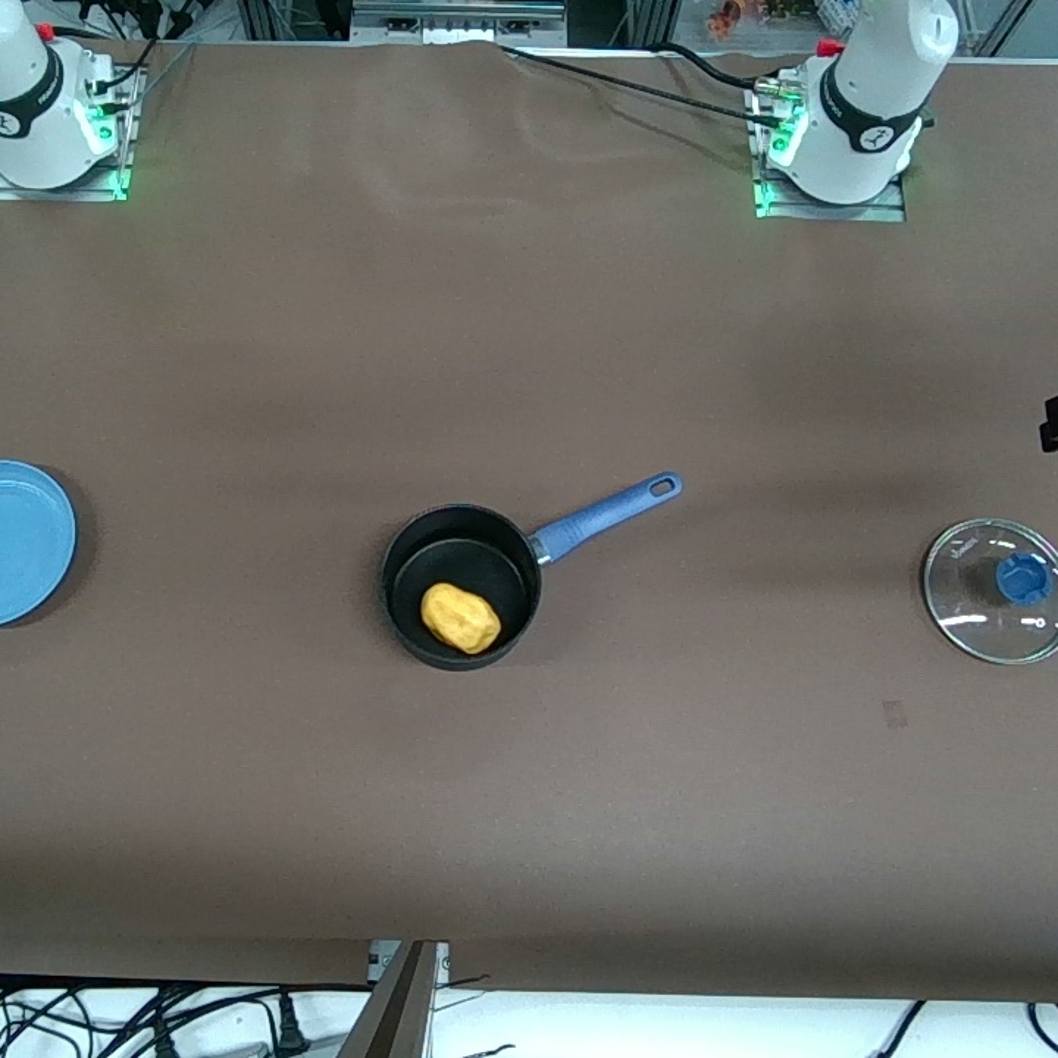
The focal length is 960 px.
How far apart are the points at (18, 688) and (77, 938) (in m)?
0.270
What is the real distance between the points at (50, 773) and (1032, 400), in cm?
121.5
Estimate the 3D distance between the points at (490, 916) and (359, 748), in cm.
21.6
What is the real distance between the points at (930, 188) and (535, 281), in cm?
53.9
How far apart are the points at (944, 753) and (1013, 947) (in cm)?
19.5
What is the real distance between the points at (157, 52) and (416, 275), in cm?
50.8
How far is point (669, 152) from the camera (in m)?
1.276
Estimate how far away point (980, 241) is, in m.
1.233
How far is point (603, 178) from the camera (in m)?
1.255
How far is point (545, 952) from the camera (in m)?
0.966
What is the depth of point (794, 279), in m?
1.211
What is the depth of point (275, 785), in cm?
101.8
